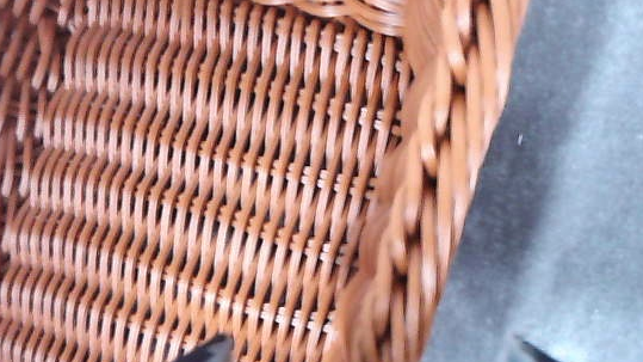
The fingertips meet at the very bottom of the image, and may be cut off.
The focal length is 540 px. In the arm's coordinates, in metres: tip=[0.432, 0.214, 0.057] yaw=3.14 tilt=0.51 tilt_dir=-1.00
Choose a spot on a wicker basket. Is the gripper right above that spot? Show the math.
Wicker basket: at (239, 143)
Spot straight below the gripper: (378, 347)
Error right in the image ~ -0.055 m
Error up in the image ~ 0.059 m
Image right, in the arm's axes = (cos(yaw), sin(yaw)) = (cos(3.14), sin(3.14)) = (-1.000, 0.002)
Image up, in the arm's axes = (-sin(yaw), cos(yaw)) = (-0.002, -1.000)
Move = error right * image right + error up * image up = -0.055 * (-1.000, 0.002) + 0.059 * (-0.002, -1.000) = (0.055, -0.059) m
Target = tip + move = (0.432, 0.214) + (0.055, -0.059) = (0.487, 0.155) m
Length of the move = sqrt(0.055**2 + (-0.059)**2) = 0.081 m
Lined up (within 0.02 m)? 0.081 >= 0.02, so no
